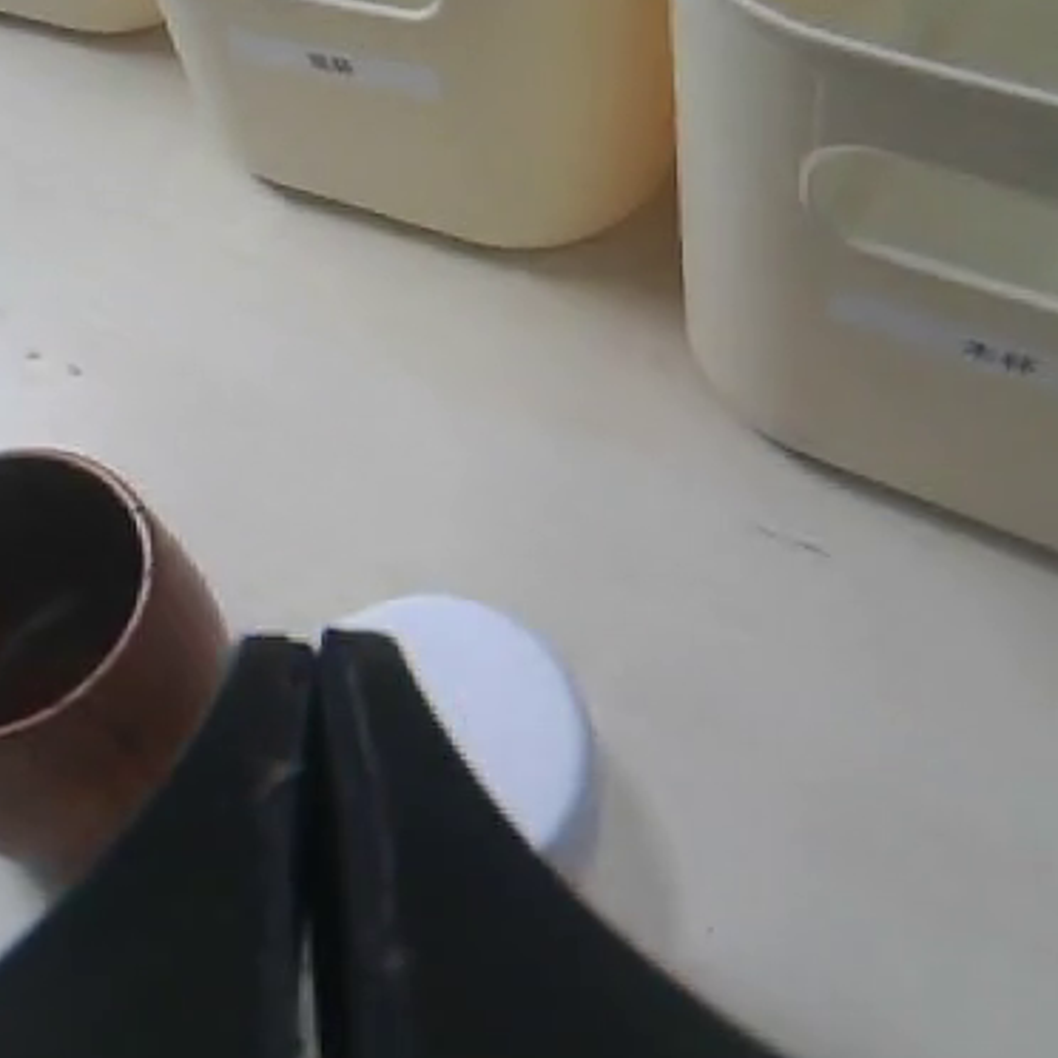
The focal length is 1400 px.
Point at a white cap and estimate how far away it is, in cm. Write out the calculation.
Pixel: (496, 686)
Endpoints: (409, 598), (593, 807)
Span in pixels = sqrt((593 - 409)**2 + (807 - 598)**2) = 278 px
True span ~ 3.3 cm
Depth = focal length * true span / span in pixels = 1400 * 3.3 / 278 = 16.6 cm
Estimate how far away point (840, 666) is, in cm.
32.8
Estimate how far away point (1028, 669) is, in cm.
32.0
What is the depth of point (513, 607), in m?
0.35
